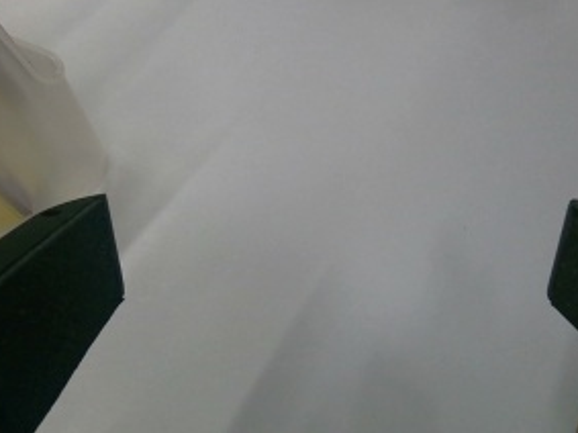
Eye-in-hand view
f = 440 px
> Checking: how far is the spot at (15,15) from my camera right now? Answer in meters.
0.331
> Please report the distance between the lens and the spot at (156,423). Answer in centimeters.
13.6
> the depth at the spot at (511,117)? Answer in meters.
0.187
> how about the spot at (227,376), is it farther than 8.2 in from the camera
No
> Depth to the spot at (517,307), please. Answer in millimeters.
137
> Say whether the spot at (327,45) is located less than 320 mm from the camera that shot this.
Yes
